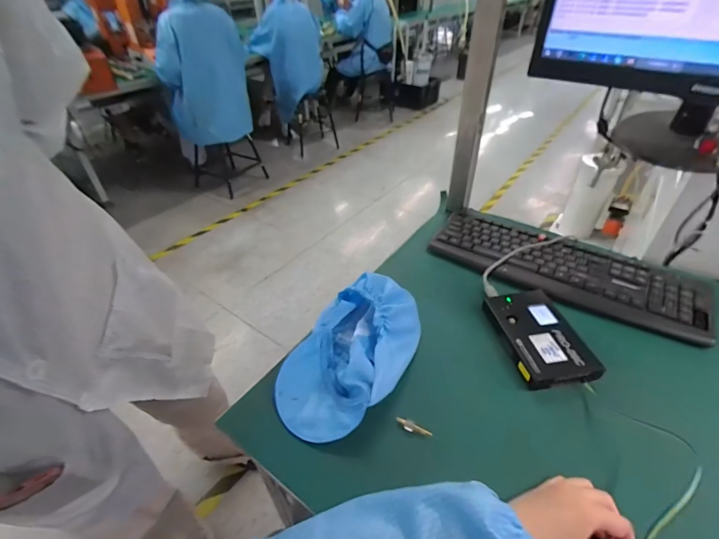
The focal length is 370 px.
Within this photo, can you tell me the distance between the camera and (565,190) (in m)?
2.319

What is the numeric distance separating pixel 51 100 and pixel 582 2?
0.619 m

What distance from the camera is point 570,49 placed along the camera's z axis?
1.656 feet

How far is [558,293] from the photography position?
590mm

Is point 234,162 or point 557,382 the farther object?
point 234,162

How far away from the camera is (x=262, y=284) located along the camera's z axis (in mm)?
1720

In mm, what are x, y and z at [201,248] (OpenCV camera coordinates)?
(-819, -109, 1922)

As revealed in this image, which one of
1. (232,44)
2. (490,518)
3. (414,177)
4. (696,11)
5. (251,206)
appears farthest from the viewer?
(414,177)

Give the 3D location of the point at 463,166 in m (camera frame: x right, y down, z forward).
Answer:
(0.206, -0.204, 0.732)

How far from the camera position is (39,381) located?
0.371 metres

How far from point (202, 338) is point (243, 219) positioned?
4.943 ft

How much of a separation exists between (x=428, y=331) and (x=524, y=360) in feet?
0.444

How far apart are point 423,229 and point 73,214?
1.870 ft

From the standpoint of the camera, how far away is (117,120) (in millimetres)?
2144

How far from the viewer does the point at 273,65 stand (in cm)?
231.9

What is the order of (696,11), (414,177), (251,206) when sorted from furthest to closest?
1. (414,177)
2. (251,206)
3. (696,11)

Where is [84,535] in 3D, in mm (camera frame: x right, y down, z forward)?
(-459, 444, 617)

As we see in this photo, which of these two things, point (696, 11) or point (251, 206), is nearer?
point (696, 11)

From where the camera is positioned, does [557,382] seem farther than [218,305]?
No

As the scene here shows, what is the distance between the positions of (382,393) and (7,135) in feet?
1.400

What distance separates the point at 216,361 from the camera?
1409 mm

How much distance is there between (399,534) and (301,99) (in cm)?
272.8

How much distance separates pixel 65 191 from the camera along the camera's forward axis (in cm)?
42.4
